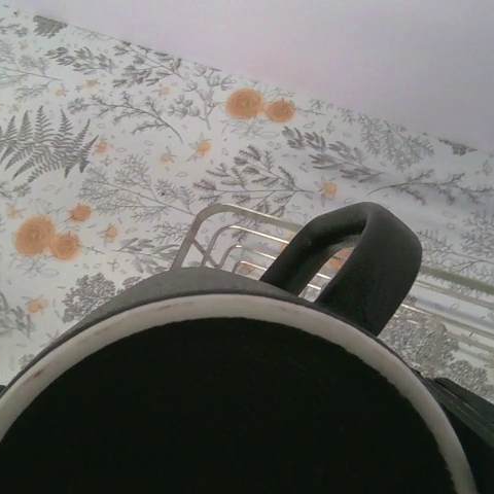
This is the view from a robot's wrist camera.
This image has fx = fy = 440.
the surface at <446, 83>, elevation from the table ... 68 millimetres
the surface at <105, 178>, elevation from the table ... 0 millimetres
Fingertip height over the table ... 291 millimetres
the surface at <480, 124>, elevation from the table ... 33 millimetres
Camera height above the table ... 391 millimetres
